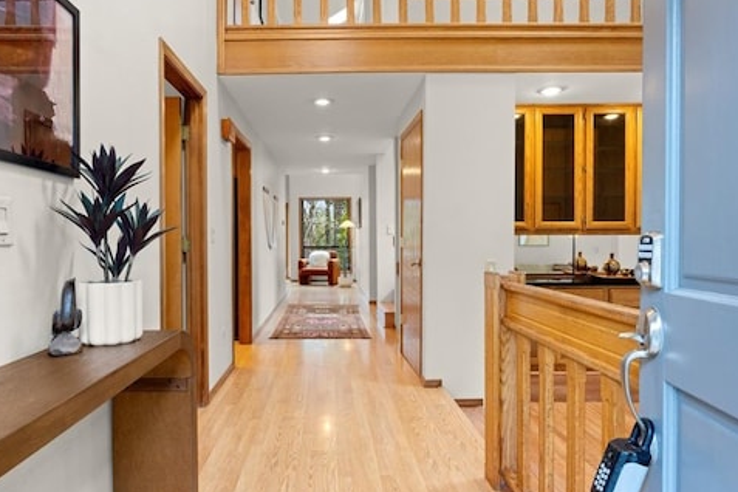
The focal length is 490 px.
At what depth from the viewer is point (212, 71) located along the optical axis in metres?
3.40

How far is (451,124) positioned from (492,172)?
17.8 inches

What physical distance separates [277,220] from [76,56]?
633cm

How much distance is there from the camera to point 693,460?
0.83 meters

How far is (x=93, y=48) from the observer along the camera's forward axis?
1.69 meters

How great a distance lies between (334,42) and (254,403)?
8.39ft

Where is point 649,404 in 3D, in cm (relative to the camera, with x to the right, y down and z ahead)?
(50, 29, 94)

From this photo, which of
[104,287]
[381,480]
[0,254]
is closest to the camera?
[0,254]

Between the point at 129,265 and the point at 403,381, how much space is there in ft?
8.81

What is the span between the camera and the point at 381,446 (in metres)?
2.63

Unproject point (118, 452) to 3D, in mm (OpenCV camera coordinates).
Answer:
(-952, 785, 1794)

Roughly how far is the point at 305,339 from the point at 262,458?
9.45 ft

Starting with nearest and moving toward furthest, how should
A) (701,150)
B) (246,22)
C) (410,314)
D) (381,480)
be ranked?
1. (701,150)
2. (381,480)
3. (246,22)
4. (410,314)

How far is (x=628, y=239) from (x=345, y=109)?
2.77m

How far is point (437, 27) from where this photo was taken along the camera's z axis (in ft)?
11.5

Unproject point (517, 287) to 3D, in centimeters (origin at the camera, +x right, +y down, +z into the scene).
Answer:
(59, 17, 204)

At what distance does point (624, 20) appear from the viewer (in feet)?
12.7

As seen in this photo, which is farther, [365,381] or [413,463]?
[365,381]

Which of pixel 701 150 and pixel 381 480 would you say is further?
pixel 381 480

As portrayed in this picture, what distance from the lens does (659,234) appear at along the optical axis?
0.91 m

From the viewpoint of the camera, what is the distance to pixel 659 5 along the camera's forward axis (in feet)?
3.08

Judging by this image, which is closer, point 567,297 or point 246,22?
point 567,297

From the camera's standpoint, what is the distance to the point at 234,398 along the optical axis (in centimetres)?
334
